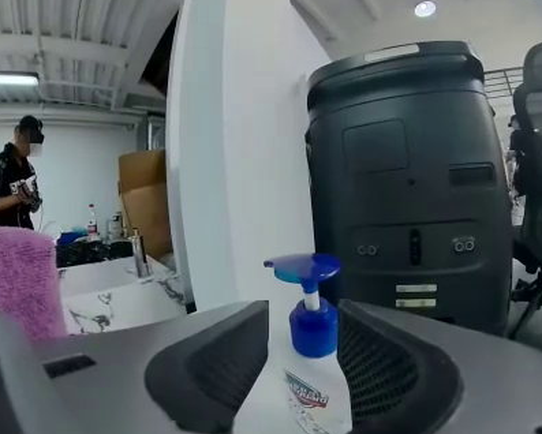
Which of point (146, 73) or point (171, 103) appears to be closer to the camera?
point (171, 103)

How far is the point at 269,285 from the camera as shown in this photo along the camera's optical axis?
1.307 ft

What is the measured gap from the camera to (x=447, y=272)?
372mm

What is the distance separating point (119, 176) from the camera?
1.116m

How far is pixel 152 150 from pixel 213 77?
1065 mm

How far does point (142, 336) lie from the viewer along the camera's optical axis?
61 mm

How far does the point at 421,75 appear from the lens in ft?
1.115

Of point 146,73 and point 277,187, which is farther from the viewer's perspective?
point 146,73

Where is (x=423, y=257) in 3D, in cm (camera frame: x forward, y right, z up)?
(40.0, 34.9, -10.0)

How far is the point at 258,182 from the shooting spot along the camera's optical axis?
0.384 m

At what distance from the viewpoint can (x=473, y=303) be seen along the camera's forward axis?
0.341 metres

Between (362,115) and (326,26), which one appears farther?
(326,26)

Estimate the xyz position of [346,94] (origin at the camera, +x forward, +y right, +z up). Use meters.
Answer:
(0.449, 0.186, 0.311)

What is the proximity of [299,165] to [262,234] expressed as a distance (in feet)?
0.632

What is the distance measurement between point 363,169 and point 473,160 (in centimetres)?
26.1

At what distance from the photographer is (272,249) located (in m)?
0.408

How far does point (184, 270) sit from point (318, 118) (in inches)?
45.29
